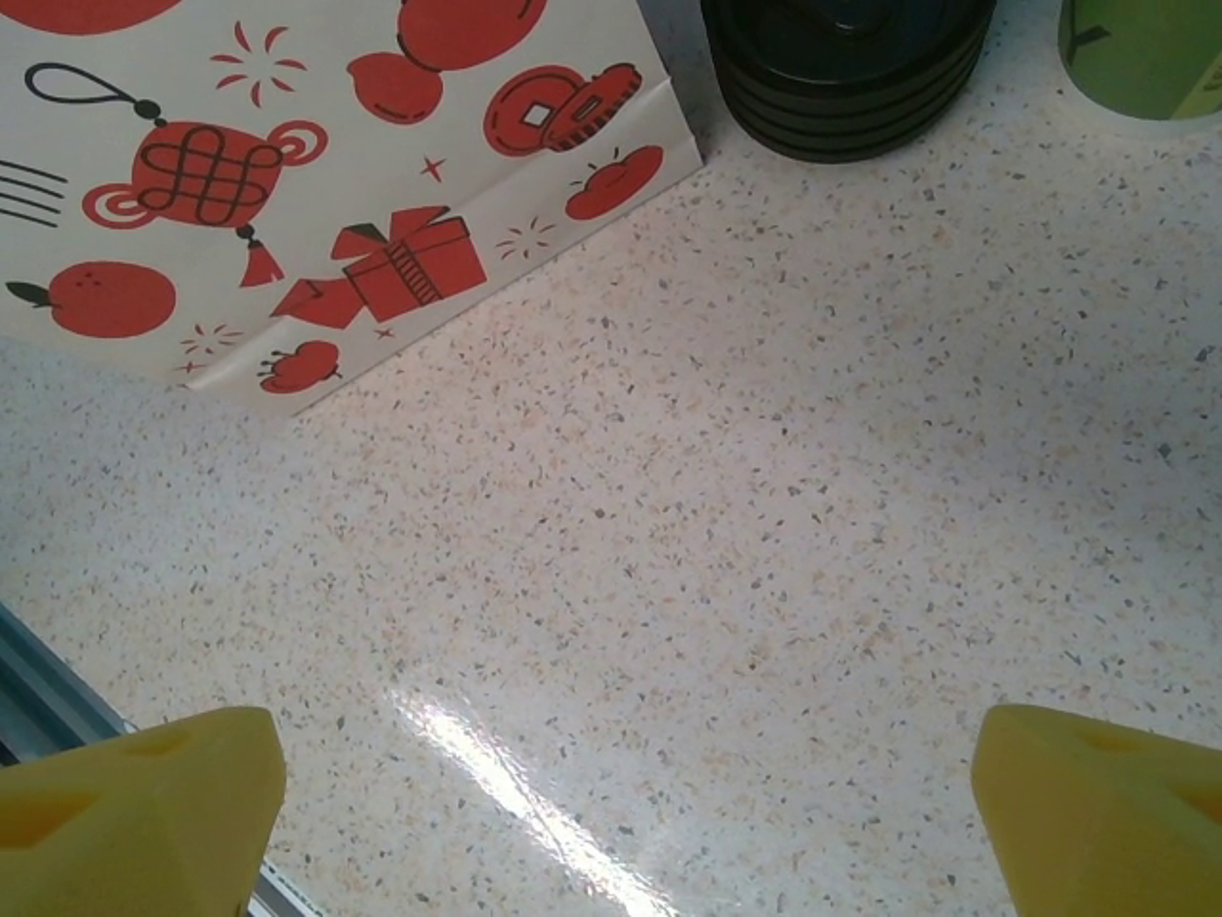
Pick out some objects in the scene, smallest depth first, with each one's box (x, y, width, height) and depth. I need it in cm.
1. white red paper bag: [0, 0, 699, 413], 21.8 cm
2. black round container: [703, 0, 292, 162], 22.5 cm

